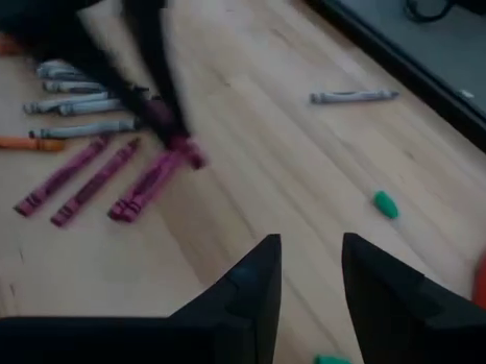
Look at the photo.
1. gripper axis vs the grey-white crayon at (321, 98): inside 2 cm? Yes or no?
No.
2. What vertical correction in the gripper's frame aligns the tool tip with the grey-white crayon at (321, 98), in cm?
up 2.2
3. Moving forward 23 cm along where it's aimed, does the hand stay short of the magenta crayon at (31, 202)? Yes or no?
No.
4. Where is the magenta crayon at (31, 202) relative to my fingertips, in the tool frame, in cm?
left 19.0, then down 4.0, then forward 12.9
